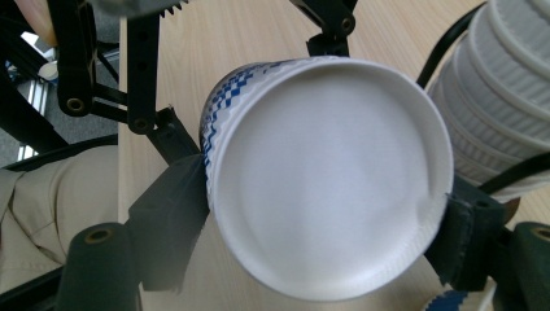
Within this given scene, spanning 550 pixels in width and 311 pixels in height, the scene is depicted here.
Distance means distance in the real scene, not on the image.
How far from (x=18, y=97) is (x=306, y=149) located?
0.544 meters

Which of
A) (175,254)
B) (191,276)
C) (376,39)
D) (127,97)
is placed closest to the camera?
(175,254)

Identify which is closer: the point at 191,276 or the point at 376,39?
the point at 191,276

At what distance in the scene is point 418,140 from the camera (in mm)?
73

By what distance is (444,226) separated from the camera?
0.077 m

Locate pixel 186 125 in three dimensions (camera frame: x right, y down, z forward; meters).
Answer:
(-0.087, -0.030, 0.278)

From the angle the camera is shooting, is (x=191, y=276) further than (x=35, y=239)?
No

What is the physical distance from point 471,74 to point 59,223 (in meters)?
0.414

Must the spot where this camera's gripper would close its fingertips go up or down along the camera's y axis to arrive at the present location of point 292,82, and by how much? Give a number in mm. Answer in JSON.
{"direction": "up", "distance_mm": 24}

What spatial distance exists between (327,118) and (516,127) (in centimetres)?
9.3

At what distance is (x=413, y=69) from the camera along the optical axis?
28.0 cm

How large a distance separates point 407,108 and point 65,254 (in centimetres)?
39.4

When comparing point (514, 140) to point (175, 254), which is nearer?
point (175, 254)

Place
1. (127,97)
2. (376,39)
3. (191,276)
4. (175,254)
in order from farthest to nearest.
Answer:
(376,39) > (191,276) > (127,97) > (175,254)

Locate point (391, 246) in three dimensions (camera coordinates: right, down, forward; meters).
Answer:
(0.032, 0.025, 0.078)

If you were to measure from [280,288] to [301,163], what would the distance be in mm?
33

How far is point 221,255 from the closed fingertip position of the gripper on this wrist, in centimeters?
13.9

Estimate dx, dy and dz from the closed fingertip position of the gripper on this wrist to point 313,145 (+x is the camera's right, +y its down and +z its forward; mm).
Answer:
(1, -9, -41)

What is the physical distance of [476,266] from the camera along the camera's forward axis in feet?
0.235

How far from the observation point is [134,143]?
27.5cm

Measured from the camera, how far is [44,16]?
89mm

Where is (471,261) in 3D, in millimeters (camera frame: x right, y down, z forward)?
(50, 27, 71)

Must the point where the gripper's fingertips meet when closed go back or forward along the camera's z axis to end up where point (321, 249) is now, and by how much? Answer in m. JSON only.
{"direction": "back", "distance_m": 0.036}

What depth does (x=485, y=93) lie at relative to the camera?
115 mm

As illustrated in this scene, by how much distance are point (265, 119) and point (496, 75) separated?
9.9cm

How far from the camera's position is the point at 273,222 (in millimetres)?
74

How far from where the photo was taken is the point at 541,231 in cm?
6.4
